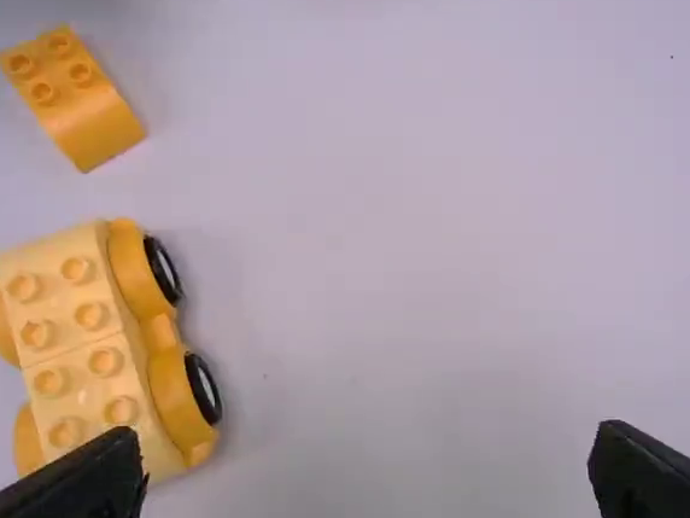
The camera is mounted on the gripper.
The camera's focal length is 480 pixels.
**If the photo were rotated 90 degrees counterclockwise, would the black wheel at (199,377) appear above or below the yellow lego car?**
Above

**If the black wheel were mistakenly moved to exactly where the yellow lego car is, would it shift to the right or left?**
Left

